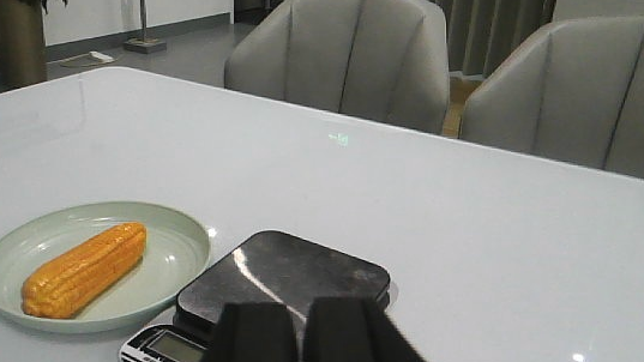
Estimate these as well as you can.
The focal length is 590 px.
Along its longest axis, the corn measures 12.8 centimetres.
